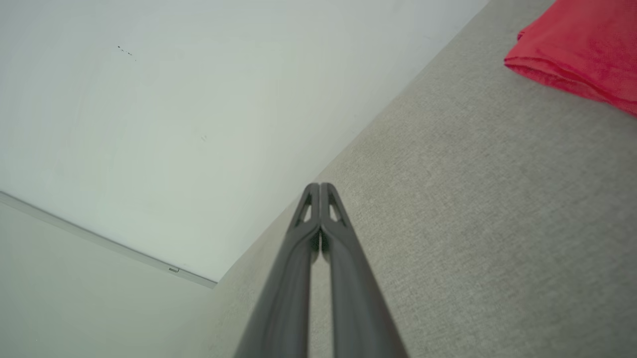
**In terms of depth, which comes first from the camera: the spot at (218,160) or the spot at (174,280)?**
the spot at (218,160)

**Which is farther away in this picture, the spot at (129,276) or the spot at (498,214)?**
the spot at (129,276)

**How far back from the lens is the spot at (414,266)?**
19.7cm

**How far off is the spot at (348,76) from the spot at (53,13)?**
73.7cm

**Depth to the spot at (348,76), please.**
58.0cm

